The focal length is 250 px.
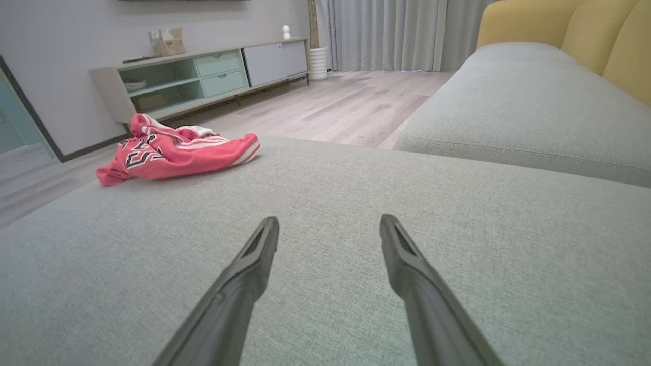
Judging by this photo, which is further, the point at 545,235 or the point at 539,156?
the point at 539,156

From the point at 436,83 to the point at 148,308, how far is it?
9.658ft

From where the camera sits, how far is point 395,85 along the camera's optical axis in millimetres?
2613

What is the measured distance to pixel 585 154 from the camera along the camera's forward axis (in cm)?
41.5

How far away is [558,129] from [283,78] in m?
2.615

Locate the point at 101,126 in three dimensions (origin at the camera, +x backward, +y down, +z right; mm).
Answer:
(-1767, -560, -1631)

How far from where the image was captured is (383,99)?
2160 mm

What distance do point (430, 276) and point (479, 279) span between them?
133mm

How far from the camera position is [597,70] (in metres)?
1.063

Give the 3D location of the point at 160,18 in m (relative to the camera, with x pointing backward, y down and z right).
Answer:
(-1.870, -1.435, -1.275)

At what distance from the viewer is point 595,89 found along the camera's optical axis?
2.190 feet

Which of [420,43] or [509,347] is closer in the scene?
[509,347]

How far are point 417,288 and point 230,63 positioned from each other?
2488 mm

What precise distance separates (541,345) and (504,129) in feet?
1.580

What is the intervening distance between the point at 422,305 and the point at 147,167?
0.407 m

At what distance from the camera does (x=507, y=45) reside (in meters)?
1.791

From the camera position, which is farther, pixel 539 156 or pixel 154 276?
pixel 539 156

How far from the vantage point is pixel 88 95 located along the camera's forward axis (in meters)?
1.651

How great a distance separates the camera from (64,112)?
1.574m

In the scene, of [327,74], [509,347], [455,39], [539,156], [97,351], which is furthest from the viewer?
[327,74]

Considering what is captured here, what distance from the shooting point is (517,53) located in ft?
4.461

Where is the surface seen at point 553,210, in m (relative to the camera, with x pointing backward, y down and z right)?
(-0.233, 0.007, 0.217)

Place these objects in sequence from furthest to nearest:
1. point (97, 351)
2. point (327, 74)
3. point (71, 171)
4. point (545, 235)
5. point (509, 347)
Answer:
point (327, 74)
point (71, 171)
point (545, 235)
point (97, 351)
point (509, 347)
